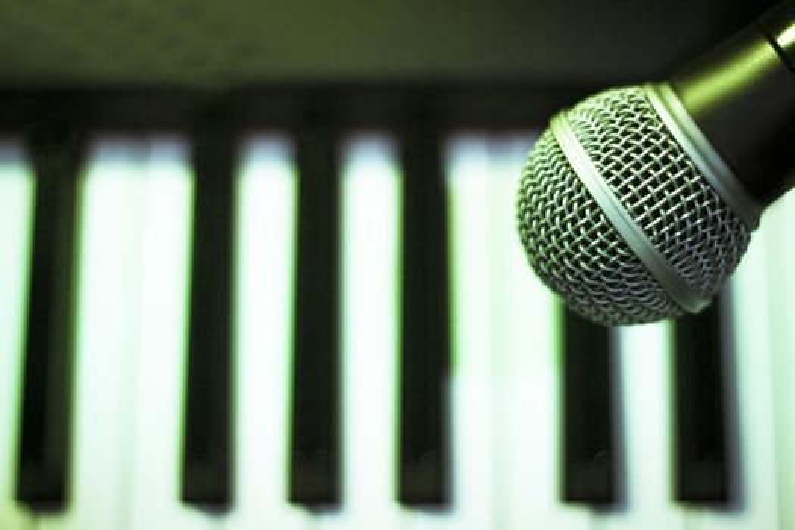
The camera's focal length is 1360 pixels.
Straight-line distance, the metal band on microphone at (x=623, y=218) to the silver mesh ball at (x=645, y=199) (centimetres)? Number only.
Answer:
0.6
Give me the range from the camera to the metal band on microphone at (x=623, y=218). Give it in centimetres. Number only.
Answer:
27.0
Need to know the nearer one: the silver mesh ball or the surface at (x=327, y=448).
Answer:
silver mesh ball
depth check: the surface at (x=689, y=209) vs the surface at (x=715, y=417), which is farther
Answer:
surface at (x=715, y=417)
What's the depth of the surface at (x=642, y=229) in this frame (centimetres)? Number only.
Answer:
26.9
